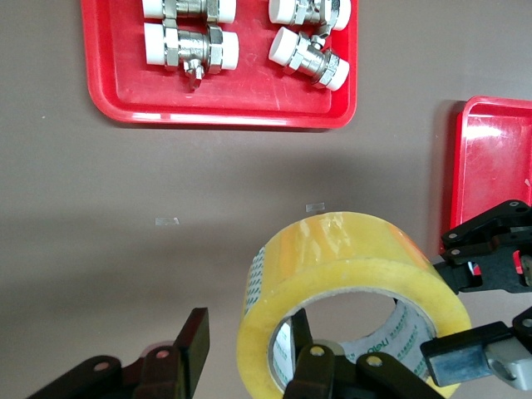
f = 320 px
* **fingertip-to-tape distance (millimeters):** 53
